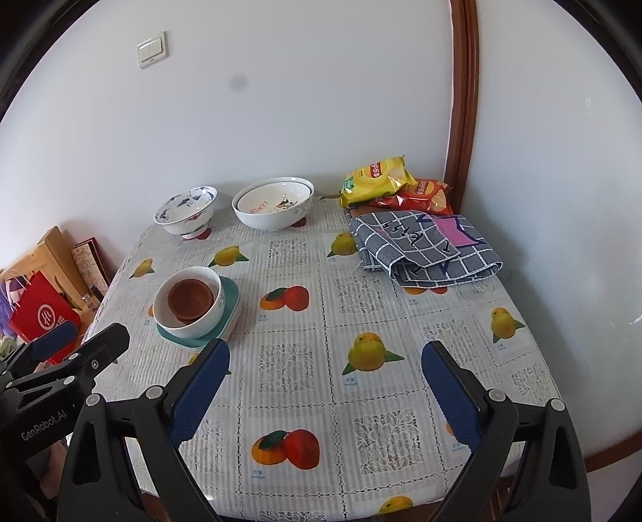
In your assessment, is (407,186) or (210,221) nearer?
(407,186)

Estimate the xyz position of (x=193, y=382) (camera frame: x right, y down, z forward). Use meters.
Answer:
(-0.050, 0.041, 0.077)

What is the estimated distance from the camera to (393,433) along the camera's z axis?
0.250 meters

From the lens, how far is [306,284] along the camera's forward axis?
1.423 feet

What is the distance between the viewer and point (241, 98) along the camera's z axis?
0.478 metres

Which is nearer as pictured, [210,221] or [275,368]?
[275,368]

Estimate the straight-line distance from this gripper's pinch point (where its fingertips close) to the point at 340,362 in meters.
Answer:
0.216

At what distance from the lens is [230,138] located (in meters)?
0.545

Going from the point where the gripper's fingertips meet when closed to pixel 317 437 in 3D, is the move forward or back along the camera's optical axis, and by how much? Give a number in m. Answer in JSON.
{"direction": "forward", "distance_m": 0.124}

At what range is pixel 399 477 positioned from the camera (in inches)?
8.13

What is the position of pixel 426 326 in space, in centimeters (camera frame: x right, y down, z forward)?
(15.5, 8.2, 35.7)

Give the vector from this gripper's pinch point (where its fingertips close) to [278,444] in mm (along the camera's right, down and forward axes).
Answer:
(-60, 171, 117)

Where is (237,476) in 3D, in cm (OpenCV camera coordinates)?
(-10.8, 24.7, 21.1)

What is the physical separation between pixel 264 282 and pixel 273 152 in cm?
37.1

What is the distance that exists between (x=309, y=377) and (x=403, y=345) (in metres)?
0.142

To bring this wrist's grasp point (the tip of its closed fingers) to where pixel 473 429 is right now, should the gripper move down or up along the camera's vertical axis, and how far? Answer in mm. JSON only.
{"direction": "down", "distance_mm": 17}

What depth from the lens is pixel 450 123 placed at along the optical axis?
56.0 centimetres

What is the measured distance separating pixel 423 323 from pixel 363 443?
7.96 inches

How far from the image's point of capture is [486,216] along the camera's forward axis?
571mm

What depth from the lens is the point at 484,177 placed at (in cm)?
53.9

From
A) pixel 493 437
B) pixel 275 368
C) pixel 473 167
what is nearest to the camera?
pixel 493 437

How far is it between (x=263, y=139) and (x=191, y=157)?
0.697 ft

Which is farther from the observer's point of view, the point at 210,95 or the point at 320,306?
the point at 210,95

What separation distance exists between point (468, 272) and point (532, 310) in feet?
0.831

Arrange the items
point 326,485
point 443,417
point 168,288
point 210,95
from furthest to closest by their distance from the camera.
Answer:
point 210,95
point 168,288
point 443,417
point 326,485

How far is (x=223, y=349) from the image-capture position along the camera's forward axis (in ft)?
0.352

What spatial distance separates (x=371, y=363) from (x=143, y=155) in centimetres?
77.8
